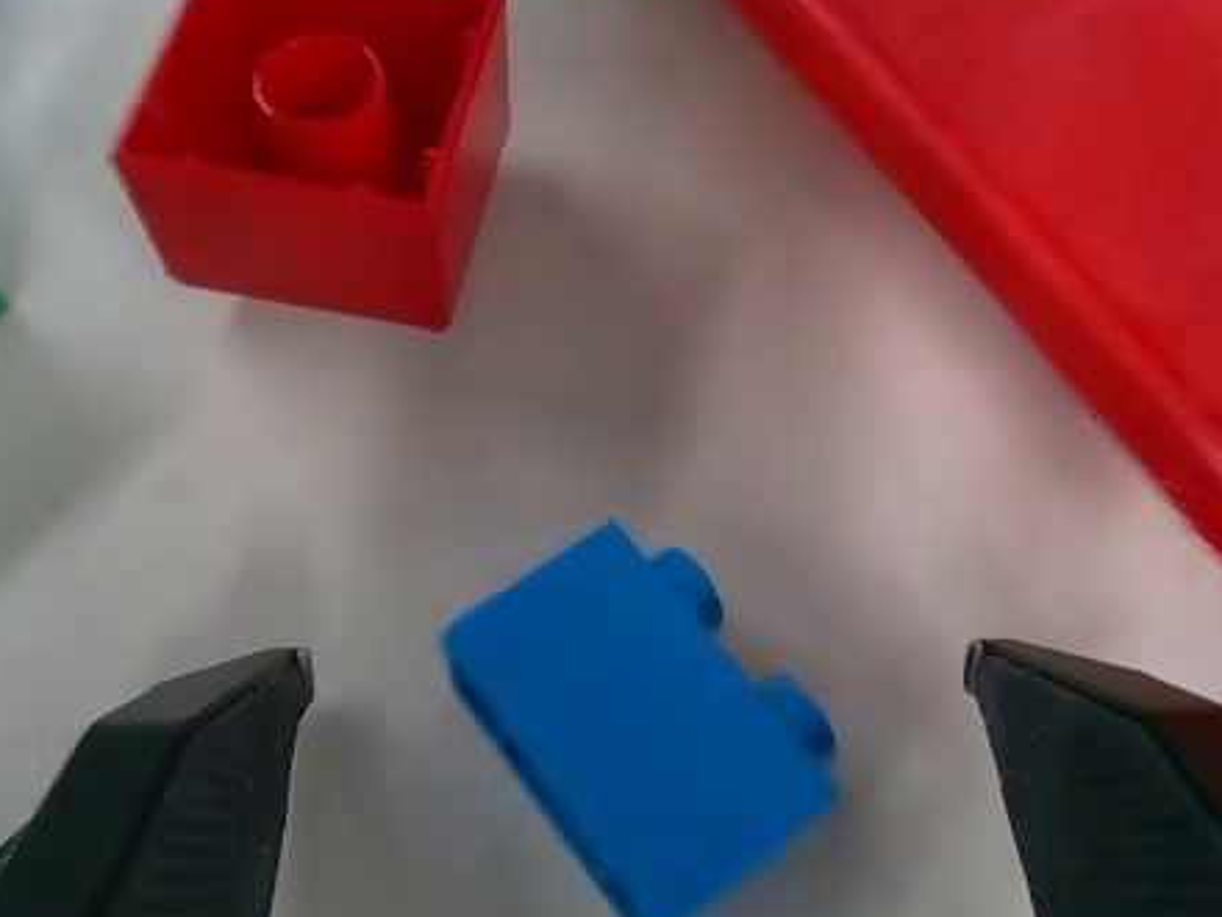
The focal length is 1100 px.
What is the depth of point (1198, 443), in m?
0.09
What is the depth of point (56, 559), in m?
0.11
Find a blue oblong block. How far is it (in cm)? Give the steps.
Pixel: (648, 726)
Opposite edges: (539, 564), (759, 867)
Apparent size = sqrt((759 - 539)**2 + (867 - 564)**2) = 374 px
Physical size ~ 3.2 cm
Distance from the camera = focal length * physical size / apparent size = 1100 * 3.2 / 374 = 9.4 cm
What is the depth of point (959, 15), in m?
0.10
